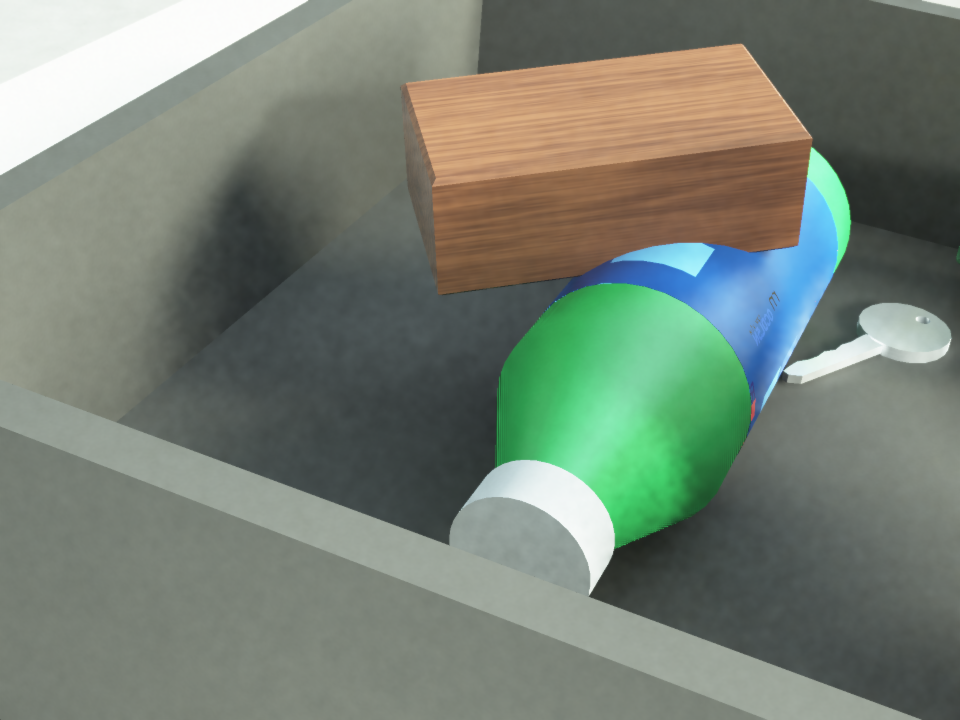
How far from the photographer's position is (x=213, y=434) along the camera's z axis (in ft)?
1.140

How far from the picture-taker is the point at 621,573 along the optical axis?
1.037 ft

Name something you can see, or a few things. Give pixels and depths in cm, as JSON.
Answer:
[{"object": "block", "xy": [600, 164], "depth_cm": 31.2}]

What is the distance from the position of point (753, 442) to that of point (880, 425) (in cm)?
3.6

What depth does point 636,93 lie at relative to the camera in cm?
33.4

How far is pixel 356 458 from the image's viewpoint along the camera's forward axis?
0.343 metres

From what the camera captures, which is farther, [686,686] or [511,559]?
[511,559]

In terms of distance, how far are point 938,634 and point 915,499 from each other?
0.046 m

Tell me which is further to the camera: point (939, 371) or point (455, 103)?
point (939, 371)

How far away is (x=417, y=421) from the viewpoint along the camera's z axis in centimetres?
35.7

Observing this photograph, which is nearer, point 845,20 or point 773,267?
point 773,267

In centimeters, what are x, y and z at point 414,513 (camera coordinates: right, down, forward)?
(-1.5, 3.5, 32.8)

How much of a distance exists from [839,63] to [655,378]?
0.189 metres

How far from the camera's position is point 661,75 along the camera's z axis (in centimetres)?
34.1

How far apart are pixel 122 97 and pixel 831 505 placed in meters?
0.301

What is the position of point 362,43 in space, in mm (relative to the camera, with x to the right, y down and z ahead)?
(-34, -91, 410)

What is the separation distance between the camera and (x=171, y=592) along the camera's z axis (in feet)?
0.757

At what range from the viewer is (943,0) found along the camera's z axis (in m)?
3.225
